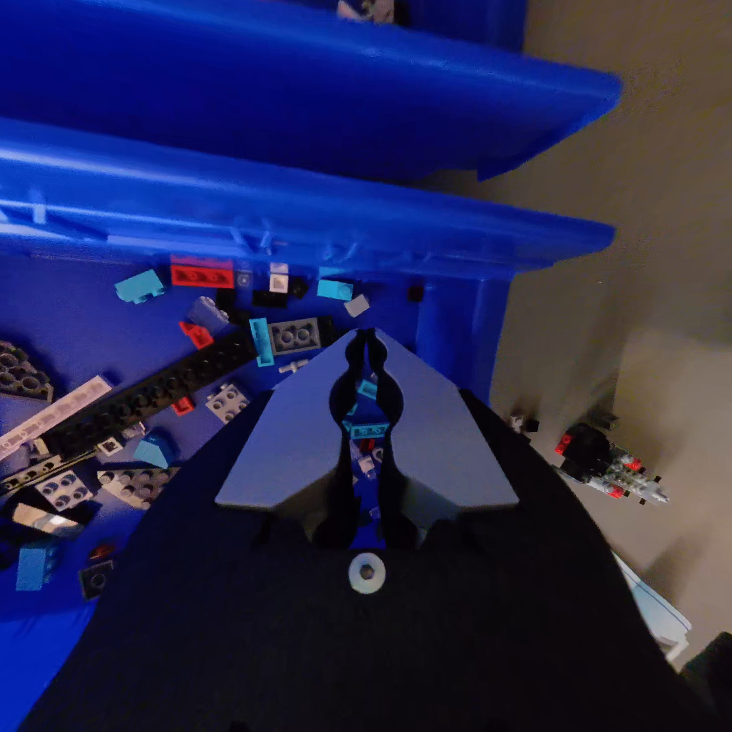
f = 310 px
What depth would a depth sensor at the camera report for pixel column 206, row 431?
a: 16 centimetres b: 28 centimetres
a
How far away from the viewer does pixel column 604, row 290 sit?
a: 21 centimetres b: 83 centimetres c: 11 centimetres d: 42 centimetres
a
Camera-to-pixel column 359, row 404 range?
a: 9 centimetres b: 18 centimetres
b
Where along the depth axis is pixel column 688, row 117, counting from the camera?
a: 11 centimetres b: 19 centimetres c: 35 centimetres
b
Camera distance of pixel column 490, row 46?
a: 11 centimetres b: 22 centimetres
a
